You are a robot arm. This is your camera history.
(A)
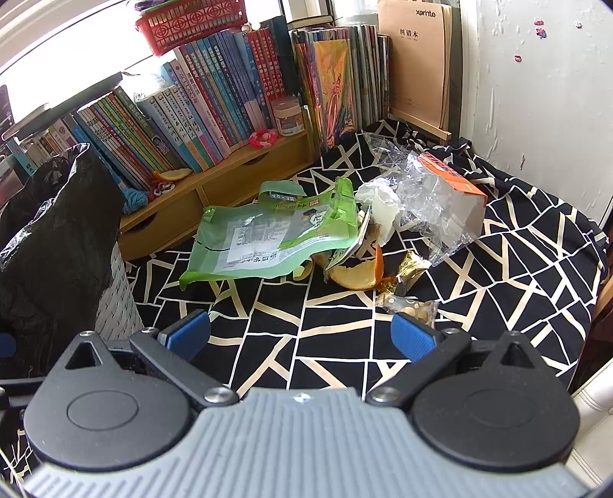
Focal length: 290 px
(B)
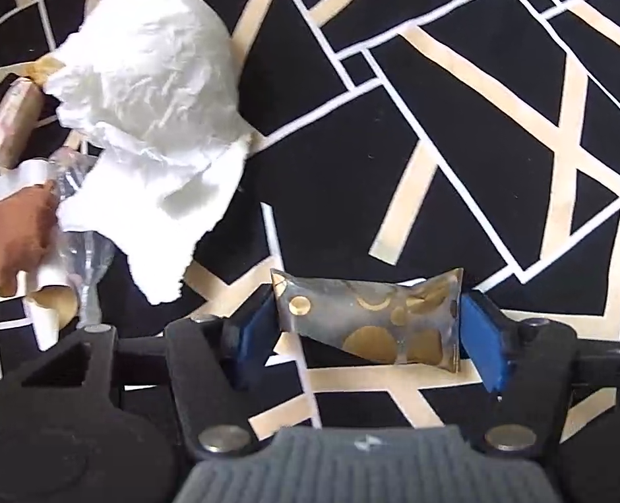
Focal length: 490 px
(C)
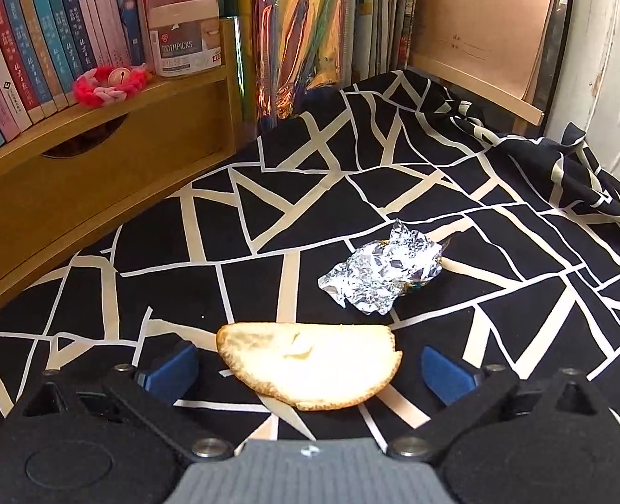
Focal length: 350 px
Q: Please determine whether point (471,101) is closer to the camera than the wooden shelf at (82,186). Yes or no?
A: No.
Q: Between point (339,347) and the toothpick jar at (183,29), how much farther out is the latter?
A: 4.4 cm.
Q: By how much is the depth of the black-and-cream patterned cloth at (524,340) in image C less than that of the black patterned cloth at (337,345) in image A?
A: 14.6 cm.
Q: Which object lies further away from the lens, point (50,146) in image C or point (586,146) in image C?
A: Point (586,146) in image C.
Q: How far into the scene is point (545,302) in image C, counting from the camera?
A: 16.6 cm.
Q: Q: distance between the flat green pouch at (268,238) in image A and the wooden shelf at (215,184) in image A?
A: 15.3 cm.
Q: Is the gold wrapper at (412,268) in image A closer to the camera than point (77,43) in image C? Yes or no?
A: No.
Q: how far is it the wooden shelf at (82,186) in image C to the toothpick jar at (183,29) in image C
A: 12.5 cm.
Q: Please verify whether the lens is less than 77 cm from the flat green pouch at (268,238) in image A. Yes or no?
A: Yes.
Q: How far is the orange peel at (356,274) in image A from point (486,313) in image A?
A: 17.0 cm.
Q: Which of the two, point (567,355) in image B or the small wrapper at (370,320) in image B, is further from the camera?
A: The small wrapper at (370,320) in image B.
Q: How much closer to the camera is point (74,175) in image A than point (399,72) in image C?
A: 13.2 cm.
